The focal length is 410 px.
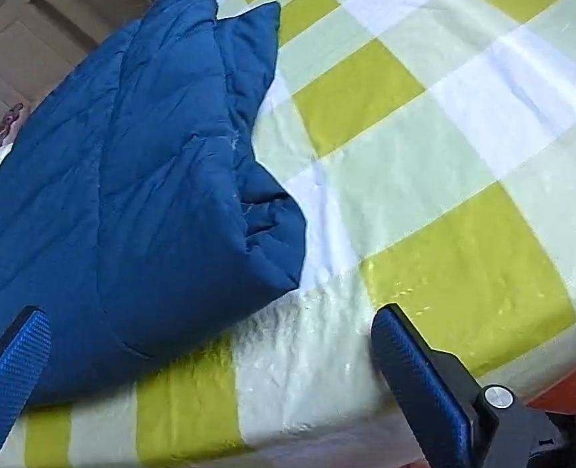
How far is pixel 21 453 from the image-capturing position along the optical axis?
19.1 centimetres

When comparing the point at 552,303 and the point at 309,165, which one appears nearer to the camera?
the point at 552,303

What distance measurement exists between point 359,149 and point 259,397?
0.100m

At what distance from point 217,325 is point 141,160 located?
0.079 meters

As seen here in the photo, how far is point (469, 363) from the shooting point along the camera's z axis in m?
0.102

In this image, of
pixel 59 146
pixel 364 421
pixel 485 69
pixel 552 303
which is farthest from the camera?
pixel 59 146

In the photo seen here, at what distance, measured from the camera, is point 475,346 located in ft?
0.334

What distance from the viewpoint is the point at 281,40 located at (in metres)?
0.243

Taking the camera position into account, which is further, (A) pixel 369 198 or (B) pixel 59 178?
(B) pixel 59 178

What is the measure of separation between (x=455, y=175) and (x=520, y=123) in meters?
0.031

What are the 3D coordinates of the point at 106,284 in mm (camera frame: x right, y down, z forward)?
(-69, 20, 146)

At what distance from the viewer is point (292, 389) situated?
12.8 centimetres

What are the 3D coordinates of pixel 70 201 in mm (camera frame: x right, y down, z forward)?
(-108, -15, 184)

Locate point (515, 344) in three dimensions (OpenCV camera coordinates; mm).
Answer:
(63, 30, 97)

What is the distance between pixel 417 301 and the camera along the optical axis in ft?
0.388

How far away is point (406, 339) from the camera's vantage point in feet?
0.327

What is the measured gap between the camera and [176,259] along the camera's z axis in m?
0.133

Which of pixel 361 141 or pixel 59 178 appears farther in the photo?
pixel 59 178

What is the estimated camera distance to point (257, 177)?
5.79 inches

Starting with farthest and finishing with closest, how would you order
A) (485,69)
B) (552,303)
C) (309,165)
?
(309,165), (485,69), (552,303)

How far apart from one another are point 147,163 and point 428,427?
141mm

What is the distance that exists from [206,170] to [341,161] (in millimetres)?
56

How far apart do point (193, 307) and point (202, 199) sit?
36 millimetres
